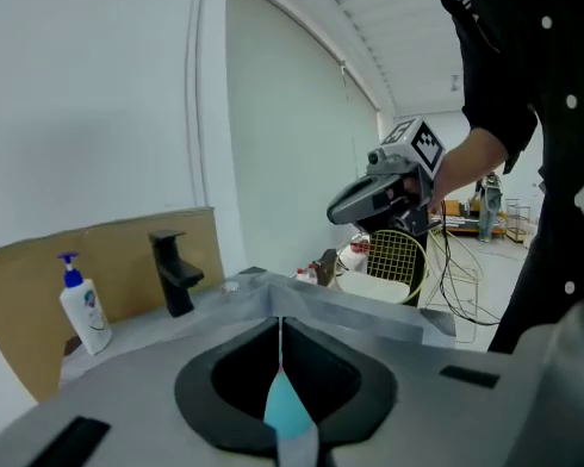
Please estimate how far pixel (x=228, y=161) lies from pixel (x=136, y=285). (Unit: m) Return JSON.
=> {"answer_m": 0.410}
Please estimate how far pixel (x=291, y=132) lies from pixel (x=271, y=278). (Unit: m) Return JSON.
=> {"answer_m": 0.893}
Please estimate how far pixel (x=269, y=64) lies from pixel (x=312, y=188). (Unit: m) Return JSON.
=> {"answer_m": 0.830}
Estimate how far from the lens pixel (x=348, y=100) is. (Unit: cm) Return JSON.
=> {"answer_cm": 175.4}
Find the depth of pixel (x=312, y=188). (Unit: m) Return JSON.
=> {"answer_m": 1.204}
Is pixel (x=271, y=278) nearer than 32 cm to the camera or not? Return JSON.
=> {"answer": false}
